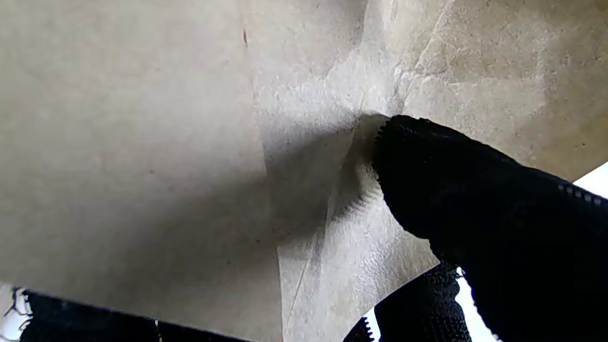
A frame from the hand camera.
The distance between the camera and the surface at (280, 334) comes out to 9.4 centimeters.
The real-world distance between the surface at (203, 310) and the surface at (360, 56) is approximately 6.7 centimeters.
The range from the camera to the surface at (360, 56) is 10.1 centimeters.
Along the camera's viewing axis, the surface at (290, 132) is 9.2 centimeters out.
